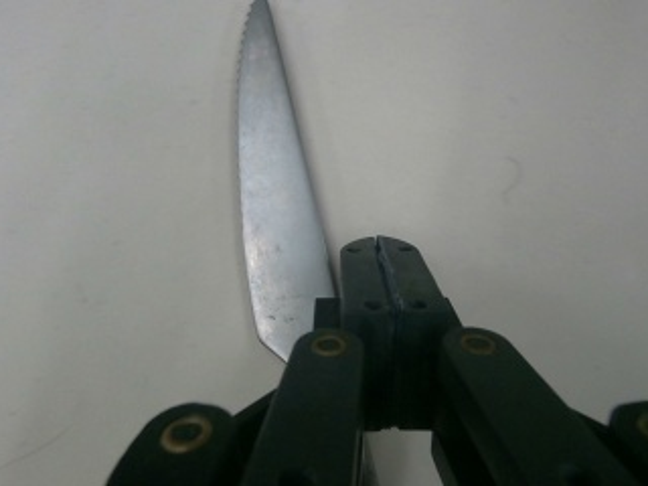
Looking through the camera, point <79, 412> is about 112 mm away.
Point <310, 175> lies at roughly 123 mm from the camera.
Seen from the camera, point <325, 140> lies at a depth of 125 mm.
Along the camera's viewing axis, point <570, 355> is 109 mm out.
